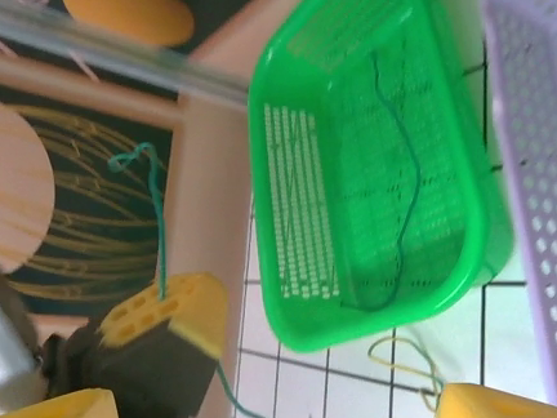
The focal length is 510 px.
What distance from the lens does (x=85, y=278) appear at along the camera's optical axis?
721 mm

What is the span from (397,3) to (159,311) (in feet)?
1.46

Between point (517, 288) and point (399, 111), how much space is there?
0.744 feet

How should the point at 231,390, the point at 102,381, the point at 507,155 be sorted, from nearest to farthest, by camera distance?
the point at 102,381 < the point at 507,155 < the point at 231,390

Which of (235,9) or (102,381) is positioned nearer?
(102,381)

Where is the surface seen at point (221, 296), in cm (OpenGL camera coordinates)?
(-3.0, -4.5, -26.2)

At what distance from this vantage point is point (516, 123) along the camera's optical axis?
0.36 meters

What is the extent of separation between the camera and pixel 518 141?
0.36m

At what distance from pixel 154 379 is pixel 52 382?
48 mm

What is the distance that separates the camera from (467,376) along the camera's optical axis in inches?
17.03

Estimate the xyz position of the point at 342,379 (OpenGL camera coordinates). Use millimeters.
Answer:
(70, -188, -557)

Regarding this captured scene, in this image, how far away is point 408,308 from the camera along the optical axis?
0.37 m

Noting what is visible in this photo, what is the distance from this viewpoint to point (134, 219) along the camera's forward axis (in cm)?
77.0

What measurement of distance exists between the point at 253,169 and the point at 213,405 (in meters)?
0.41

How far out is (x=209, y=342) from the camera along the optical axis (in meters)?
0.24

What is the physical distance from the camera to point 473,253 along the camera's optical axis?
0.34 metres

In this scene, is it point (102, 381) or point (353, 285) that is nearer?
point (102, 381)

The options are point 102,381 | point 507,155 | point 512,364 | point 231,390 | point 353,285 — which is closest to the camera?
point 102,381

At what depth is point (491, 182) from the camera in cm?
42.0

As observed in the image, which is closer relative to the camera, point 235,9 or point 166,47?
point 235,9

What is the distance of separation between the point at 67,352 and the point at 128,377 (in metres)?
0.04

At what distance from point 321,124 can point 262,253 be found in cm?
19.7

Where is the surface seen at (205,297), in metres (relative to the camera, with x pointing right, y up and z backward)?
(-0.037, -0.044, -0.254)
